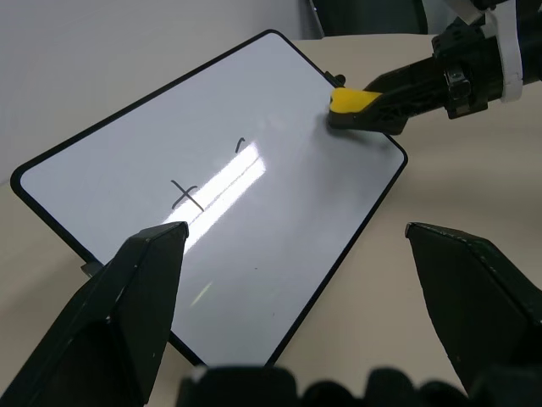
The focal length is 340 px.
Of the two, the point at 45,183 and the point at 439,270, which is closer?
the point at 439,270

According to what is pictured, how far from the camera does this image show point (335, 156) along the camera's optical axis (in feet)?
0.99

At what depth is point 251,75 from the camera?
29.8 cm

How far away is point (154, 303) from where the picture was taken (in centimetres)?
7.6

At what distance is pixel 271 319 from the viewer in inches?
8.97

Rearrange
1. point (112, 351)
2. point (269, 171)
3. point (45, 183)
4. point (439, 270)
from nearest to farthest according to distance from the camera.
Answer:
point (112, 351) → point (439, 270) → point (45, 183) → point (269, 171)

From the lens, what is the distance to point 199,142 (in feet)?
0.83

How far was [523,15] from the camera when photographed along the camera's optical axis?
205 millimetres

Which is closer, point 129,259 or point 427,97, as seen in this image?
point 129,259

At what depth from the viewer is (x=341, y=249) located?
10.64 inches

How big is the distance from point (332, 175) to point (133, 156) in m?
0.16

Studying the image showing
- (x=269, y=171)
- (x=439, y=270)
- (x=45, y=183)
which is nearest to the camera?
(x=439, y=270)

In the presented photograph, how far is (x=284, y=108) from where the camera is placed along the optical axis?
0.30 metres

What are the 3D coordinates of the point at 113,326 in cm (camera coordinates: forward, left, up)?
(5.9, 2.8, -2.1)

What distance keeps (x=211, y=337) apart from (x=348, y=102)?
21.5 cm

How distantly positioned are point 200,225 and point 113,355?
0.17 metres

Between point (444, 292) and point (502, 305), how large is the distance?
0.066 feet

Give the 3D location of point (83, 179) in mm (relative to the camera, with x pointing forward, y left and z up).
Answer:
(205, 115, 17)

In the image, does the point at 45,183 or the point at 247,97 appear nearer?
the point at 45,183

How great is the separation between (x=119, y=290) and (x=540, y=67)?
0.901ft

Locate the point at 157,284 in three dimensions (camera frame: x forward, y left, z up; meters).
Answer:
(0.077, 0.026, -0.018)

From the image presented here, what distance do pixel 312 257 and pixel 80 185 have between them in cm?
16.6

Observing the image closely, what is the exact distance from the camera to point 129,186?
0.22 metres
